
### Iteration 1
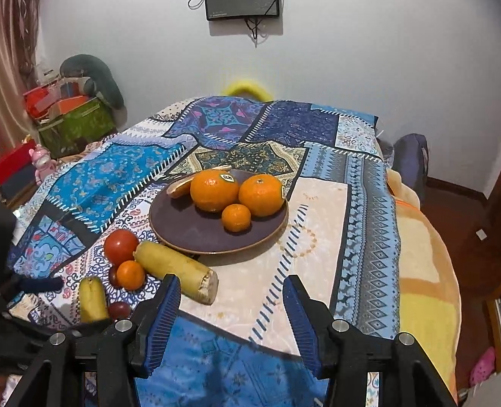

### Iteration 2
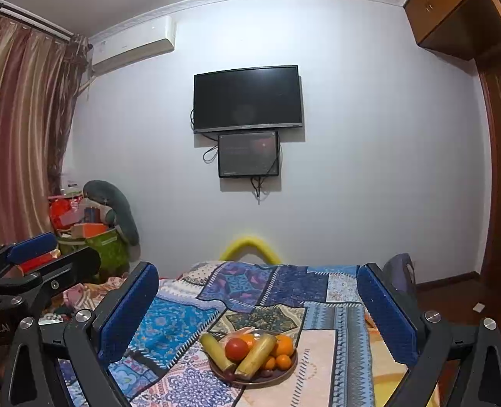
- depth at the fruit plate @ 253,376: 39.4 centimeters
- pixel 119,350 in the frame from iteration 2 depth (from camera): 6.7 centimeters
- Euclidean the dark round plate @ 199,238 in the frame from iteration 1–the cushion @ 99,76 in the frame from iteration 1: 158.3 centimeters
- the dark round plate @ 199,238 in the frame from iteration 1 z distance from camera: 29.2 centimeters
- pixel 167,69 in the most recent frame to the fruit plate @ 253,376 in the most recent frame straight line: 195.7 centimeters
